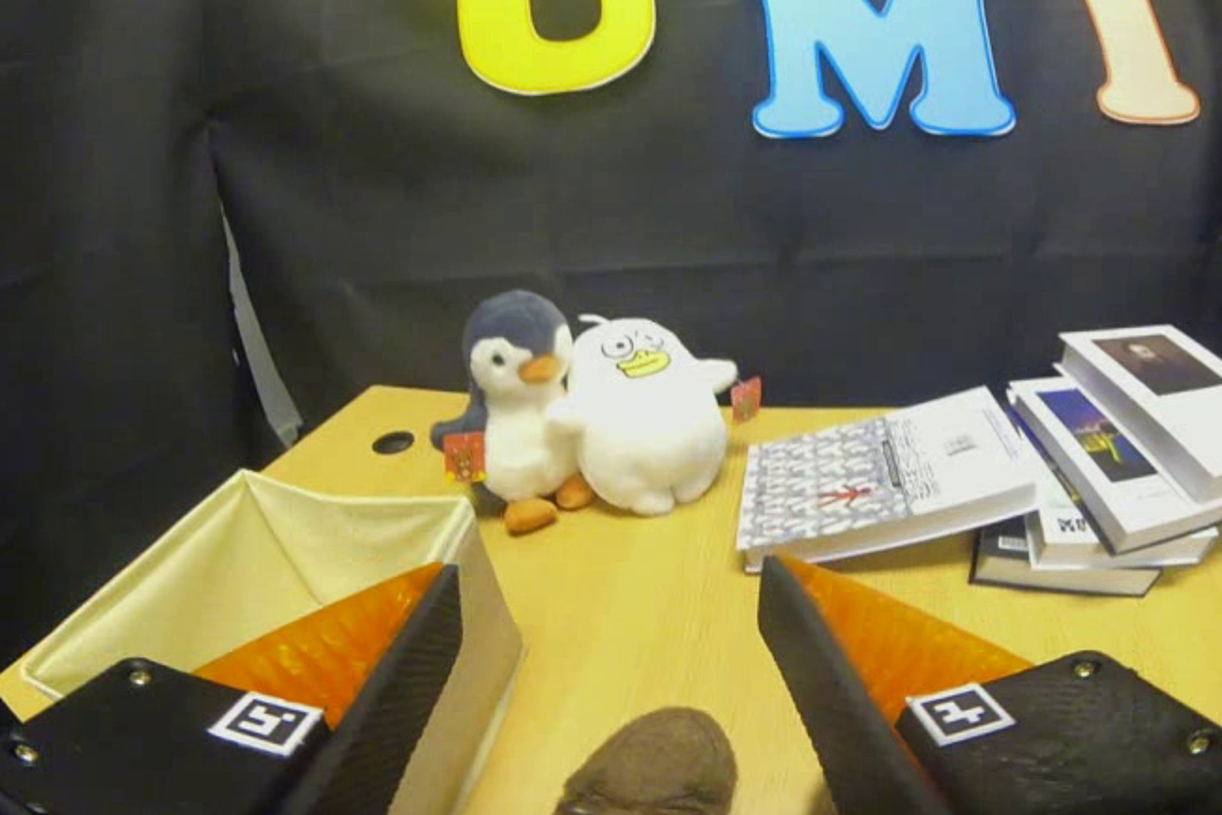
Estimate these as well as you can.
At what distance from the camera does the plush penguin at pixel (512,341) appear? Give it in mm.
518 mm
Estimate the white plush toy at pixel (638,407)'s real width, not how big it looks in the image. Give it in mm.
156 mm
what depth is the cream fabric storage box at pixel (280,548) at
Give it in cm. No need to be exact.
37 cm
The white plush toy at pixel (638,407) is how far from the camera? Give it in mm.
530 mm
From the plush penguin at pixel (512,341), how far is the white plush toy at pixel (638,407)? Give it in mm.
126 mm
